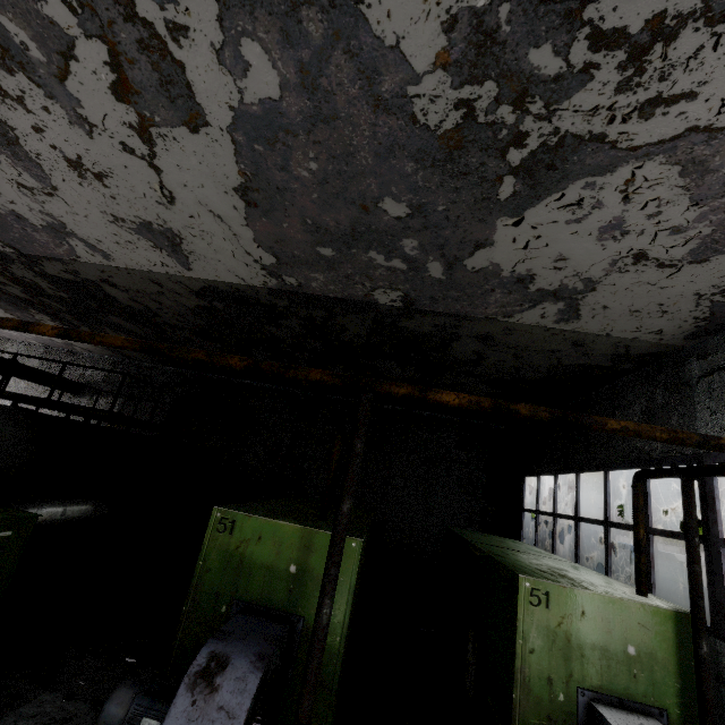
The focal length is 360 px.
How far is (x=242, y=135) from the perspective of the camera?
12.8 ft

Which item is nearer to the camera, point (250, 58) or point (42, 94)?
point (250, 58)

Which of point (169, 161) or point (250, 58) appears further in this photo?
point (169, 161)

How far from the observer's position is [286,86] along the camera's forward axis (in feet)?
10.8

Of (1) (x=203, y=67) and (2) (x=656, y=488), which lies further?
(2) (x=656, y=488)

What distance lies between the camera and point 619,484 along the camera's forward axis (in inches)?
760

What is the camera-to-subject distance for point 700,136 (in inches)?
119

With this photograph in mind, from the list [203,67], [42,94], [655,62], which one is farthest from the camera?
[42,94]

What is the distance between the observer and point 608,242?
4340mm

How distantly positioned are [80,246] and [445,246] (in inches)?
274

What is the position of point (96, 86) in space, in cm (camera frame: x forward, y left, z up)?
(368, 270, 280)

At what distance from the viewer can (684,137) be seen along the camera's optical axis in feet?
10.0

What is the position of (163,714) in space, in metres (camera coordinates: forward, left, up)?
(3.43, 1.88, -3.33)

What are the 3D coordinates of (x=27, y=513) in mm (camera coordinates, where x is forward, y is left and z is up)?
(4695, 4336, -1959)

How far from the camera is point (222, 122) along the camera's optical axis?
380cm

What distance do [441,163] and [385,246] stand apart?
1595 millimetres

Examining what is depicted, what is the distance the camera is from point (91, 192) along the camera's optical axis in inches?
211

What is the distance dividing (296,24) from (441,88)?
1.25m

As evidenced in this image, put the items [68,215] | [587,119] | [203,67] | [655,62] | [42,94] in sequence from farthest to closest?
[68,215] → [42,94] → [203,67] → [587,119] → [655,62]

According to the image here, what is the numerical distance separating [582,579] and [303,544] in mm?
3888

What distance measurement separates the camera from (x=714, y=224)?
382 cm

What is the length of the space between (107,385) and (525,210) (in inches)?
730

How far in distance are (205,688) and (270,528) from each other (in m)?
1.69
